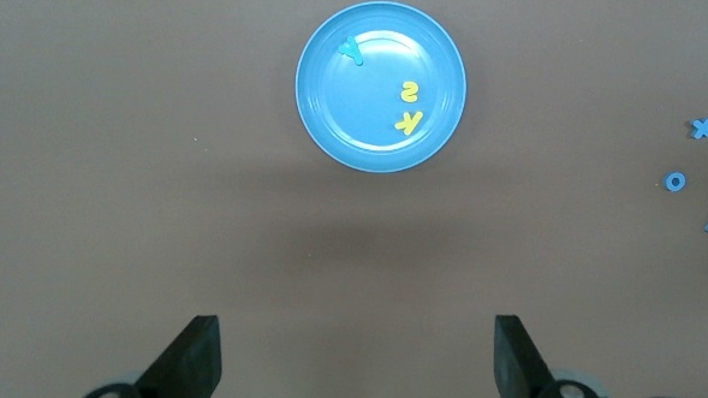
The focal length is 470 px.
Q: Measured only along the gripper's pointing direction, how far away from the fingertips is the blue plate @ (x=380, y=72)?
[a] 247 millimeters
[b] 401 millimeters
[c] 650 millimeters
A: b
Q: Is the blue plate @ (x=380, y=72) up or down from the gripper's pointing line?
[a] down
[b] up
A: b
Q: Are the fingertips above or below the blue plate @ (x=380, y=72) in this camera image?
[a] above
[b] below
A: b
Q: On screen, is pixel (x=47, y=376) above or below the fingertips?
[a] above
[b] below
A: b
